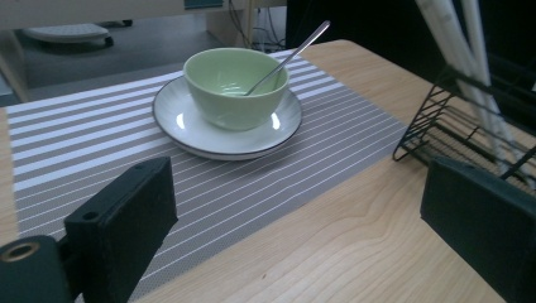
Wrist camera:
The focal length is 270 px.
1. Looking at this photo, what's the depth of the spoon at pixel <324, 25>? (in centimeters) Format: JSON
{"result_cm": 32.3}
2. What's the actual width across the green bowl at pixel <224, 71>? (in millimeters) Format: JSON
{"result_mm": 106}
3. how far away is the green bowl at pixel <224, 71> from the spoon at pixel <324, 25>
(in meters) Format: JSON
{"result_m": 0.137}
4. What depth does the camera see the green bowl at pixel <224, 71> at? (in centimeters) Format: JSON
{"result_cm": 36.2}
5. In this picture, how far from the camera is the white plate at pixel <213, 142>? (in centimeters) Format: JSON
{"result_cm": 31.9}
